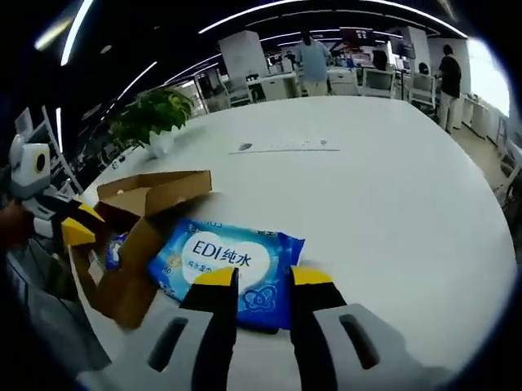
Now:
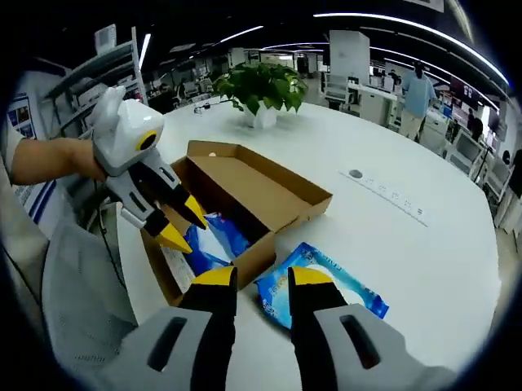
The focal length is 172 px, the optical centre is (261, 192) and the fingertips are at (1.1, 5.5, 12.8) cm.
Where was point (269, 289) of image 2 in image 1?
[163, 271]
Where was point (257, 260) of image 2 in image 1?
[140, 247]
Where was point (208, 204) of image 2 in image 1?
[119, 229]
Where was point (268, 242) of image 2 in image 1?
[142, 227]
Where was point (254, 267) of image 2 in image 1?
[141, 254]
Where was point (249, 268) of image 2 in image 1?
[137, 256]
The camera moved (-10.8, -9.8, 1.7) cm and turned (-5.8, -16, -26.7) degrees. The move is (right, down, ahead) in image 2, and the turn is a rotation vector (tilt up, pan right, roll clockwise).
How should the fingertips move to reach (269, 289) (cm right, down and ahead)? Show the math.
Same point in image 1: (163, 271)
Lens distortion: too large to triangulate
Depth ≈ 19.3 cm
Right of the camera ≈ 1.0 cm
Down from the camera ≈ 12.3 cm
Offset = (right, down, depth) - fingertips = (1.0, 12.3, 19.3) - (1.1, 5.5, 12.8) = (-0.1, 6.8, 6.5) cm
Between the fingers? no
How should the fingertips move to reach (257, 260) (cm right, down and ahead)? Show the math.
Same point in image 1: (140, 247)
Lens distortion: large, but it mostly cancels out here
With the camera's turn undone = (140, 247) rotated by (5.8, 16, 26.7) degrees = (195, 182)
Parallax in y = 182 - 260 = -78 px
Pixels from centre = 182 - 192 = -10 px
Depth = (focal length * move down - pixels from centre * move ahead) / parallax = (172 * (-9.8) - (-10) * 1.7) / (-78) = (-1685.6 - (-17)) / (-78) = -1668.6 / (-78) = 21.4 cm
Right of the camera ≈ -0.6 cm
Down from the camera ≈ 8.9 cm
Offset = (right, down, depth) - fingertips = (-0.6, 8.9, 21.4) - (1.1, 5.5, 12.8) = (-1.7, 3.4, 8.6) cm
Between the fingers? no
